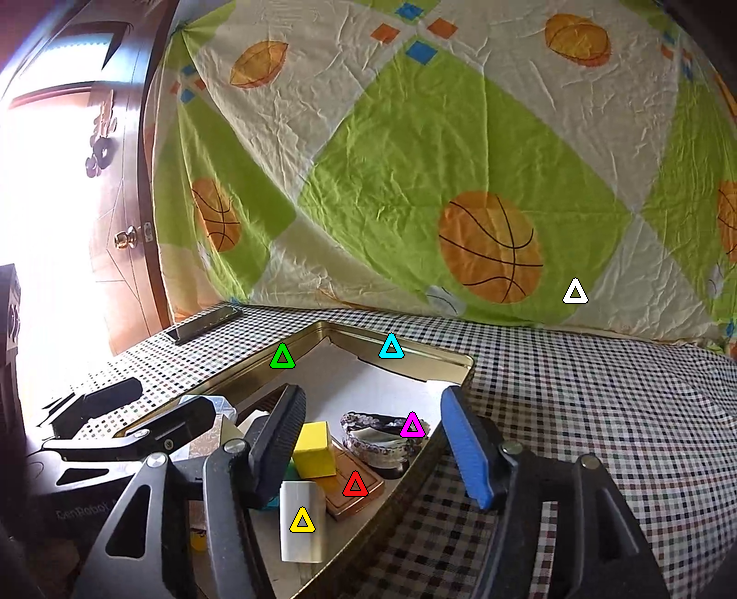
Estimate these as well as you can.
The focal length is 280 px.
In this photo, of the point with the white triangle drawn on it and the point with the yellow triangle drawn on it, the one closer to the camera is the point with the yellow triangle drawn on it.
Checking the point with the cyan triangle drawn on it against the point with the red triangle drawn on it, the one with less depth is the point with the red triangle drawn on it.
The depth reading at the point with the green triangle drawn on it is 30.2 cm.
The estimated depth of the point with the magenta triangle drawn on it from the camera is 19.6 cm.
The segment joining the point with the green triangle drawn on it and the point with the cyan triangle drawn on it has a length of 12.2 cm.
